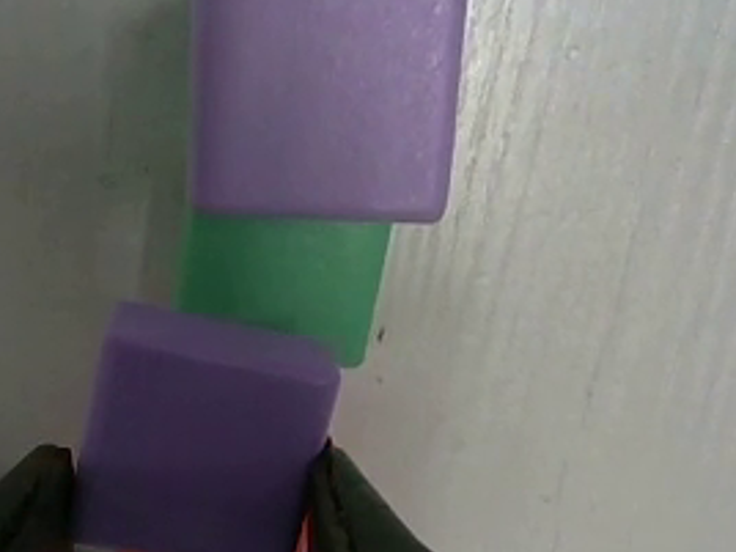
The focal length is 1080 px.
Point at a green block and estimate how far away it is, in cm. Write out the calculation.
Location: (300, 278)
Endpoints: (181, 264), (376, 296)
Apparent size = sqrt((376 - 181)**2 + (296 - 264)**2) = 198 px
Real size ~ 2.9 cm
Depth = focal length * real size / apparent size = 1080 * 2.9 / 198 = 15.8 cm
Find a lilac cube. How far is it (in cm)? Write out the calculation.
Location: (215, 410)
Endpoints: (90, 418), (308, 463)
Apparent size = sqrt((308 - 90)**2 + (463 - 418)**2) = 223 px
Real size ~ 2.8 cm
Depth = focal length * real size / apparent size = 1080 * 2.8 / 223 = 13.6 cm
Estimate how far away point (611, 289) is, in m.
0.190
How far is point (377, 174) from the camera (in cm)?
12.2
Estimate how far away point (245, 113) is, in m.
0.120
